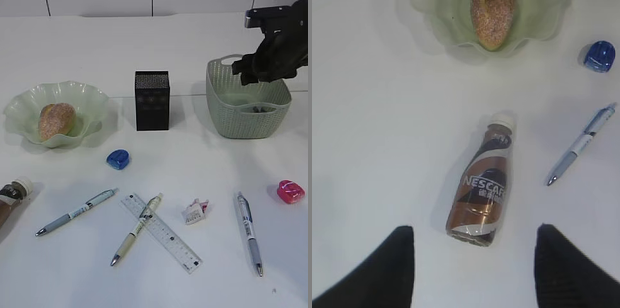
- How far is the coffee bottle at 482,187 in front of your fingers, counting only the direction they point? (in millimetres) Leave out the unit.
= 256
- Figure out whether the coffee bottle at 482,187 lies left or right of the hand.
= right
